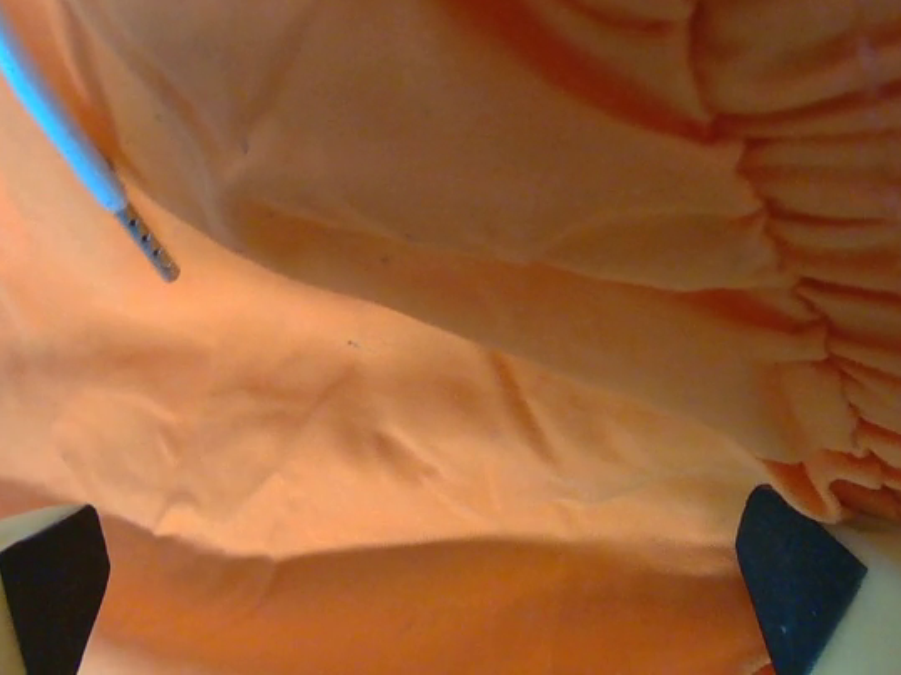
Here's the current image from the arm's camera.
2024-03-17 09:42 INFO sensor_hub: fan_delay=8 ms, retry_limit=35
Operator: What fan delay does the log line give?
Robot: The fan delay is 8 ms.
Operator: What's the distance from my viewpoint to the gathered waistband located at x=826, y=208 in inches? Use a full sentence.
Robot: In camera coordinates, the gathered waistband located at x=826, y=208 has a depth of 2.7 inches.
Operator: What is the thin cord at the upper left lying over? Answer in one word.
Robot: Fabric
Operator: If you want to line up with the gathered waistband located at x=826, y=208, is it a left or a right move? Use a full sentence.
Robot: To reach the gathered waistband located at x=826, y=208, the hand has to go right.
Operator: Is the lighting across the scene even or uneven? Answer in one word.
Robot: Uneven
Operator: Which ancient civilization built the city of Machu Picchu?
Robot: Machu Picchu was built by the Inca.
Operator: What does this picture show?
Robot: It shows a close view of wrinkled orange fabric with a gathered edge on the right, a blue cord with a metal-looking tip at the upper left, and two dark gripper tips at the lower corners.
